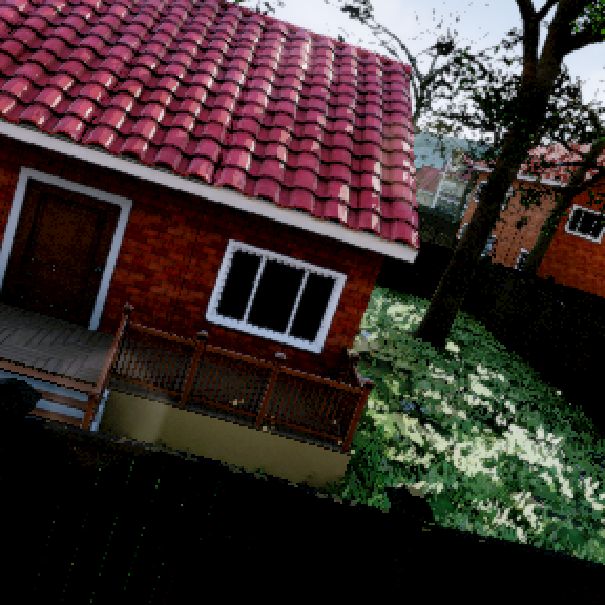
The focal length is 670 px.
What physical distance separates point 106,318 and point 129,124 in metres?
3.13

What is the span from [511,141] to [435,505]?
12.8 m

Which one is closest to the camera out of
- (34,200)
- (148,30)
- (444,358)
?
(34,200)

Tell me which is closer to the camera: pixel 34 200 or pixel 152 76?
pixel 34 200

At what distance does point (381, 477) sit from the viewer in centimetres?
1113

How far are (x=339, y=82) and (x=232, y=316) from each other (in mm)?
5434

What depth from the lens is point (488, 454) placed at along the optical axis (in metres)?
13.6

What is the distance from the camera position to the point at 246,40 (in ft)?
43.1

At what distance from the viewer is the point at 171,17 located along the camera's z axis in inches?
504

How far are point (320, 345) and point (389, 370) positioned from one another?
6134 millimetres

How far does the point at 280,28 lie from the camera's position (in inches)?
555

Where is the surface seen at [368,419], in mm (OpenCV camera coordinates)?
(1239, 2188, 12991)

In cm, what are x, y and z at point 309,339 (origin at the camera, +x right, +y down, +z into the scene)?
(11, 59, 1134)

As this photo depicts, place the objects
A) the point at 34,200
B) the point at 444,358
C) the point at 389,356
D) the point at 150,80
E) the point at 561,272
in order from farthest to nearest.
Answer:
the point at 561,272 → the point at 444,358 → the point at 389,356 → the point at 150,80 → the point at 34,200

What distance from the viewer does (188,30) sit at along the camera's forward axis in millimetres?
12809

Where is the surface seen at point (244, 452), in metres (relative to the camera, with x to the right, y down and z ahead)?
(-0.83, 2.09, 9.56)

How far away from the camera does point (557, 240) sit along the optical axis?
3385 centimetres

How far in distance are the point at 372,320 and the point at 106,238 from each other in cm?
1257

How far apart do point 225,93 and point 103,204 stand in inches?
117

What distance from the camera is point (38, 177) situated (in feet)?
33.6

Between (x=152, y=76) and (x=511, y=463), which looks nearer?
(x=152, y=76)

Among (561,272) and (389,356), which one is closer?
(389,356)

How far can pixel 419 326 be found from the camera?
69.9ft
